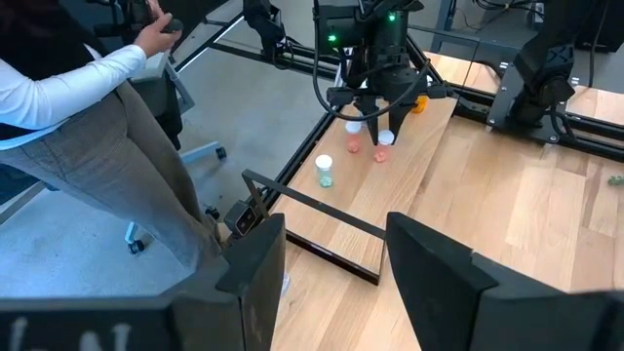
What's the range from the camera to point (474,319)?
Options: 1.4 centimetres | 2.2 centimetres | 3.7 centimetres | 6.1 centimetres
6.1 centimetres
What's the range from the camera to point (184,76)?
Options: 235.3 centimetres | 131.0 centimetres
235.3 centimetres
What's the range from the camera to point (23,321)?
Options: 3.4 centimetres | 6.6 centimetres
3.4 centimetres
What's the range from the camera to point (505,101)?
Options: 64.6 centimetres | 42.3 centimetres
64.6 centimetres
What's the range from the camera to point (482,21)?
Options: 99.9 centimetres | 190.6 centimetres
190.6 centimetres
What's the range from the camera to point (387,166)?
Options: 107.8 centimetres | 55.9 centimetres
55.9 centimetres
